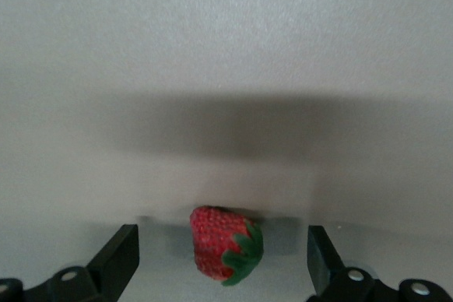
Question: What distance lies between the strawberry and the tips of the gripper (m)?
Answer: 0.036m

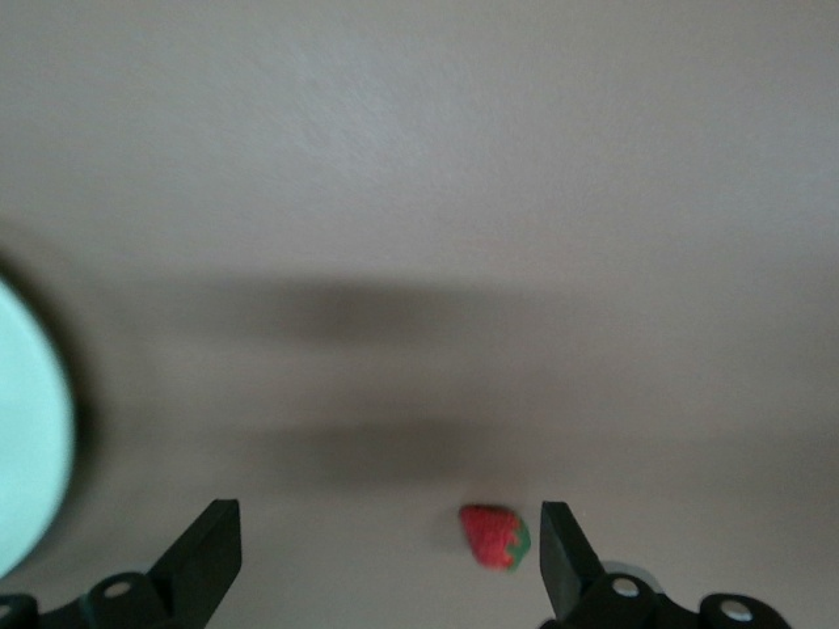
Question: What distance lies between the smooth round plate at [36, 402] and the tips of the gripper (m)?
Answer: 0.184m

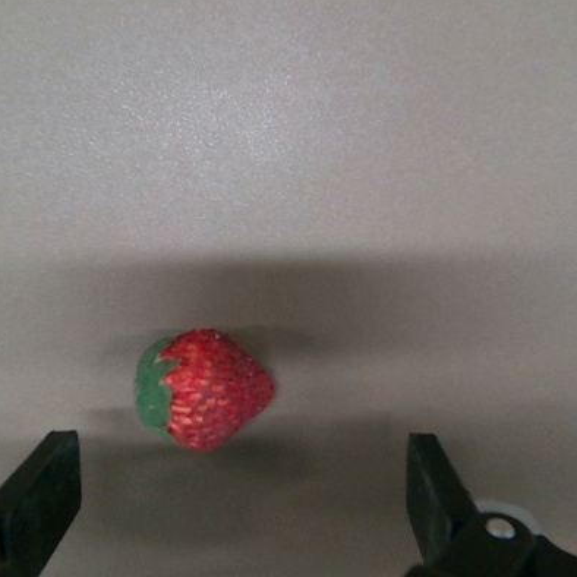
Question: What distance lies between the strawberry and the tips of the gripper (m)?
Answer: 0.031m

